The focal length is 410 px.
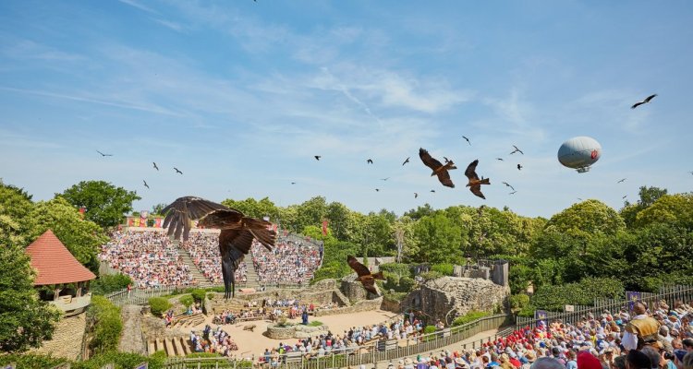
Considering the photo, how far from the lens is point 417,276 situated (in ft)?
122

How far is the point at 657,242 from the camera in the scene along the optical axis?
23.1 meters

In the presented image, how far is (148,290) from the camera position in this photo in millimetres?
29109

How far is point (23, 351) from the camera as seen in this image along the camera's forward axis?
13398 mm

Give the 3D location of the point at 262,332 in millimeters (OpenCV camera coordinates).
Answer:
(-5311, 9420, 25812)

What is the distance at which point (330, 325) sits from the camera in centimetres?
2777

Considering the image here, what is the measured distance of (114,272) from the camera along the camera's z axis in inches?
1231

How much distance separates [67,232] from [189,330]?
10.7 meters

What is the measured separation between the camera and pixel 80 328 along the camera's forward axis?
1820cm

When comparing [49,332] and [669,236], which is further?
[669,236]

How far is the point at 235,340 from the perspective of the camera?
77.4ft

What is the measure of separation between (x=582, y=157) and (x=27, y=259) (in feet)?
69.5

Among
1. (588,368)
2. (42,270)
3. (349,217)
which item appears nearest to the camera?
(588,368)

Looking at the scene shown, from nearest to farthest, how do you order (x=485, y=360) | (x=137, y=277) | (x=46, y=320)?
(x=485, y=360), (x=46, y=320), (x=137, y=277)

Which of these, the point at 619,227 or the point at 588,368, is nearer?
the point at 588,368

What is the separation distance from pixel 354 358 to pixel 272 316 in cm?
1396

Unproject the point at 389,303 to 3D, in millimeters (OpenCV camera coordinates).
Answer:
(3532, 9836, 33406)

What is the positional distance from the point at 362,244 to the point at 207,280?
3423 cm

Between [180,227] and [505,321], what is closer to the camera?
[180,227]

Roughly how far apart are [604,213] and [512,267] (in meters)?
22.2

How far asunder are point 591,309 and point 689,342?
15.0 meters

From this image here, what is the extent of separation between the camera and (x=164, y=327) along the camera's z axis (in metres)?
22.3

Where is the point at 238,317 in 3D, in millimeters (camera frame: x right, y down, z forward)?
(-7611, 9441, 28734)
